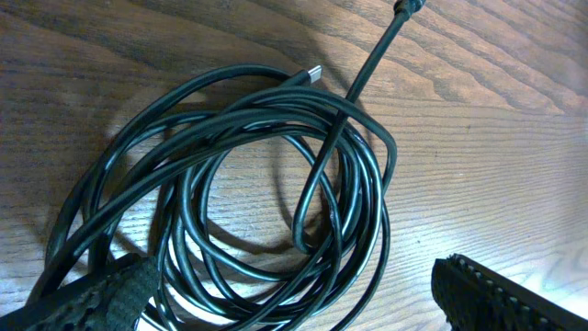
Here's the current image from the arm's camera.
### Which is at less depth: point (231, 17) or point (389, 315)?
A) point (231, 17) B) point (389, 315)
A)

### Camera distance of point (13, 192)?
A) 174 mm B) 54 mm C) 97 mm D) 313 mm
C)

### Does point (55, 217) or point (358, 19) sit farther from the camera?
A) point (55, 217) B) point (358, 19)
B)

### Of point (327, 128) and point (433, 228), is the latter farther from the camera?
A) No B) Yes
B)

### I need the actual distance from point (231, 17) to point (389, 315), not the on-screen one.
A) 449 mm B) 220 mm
B)

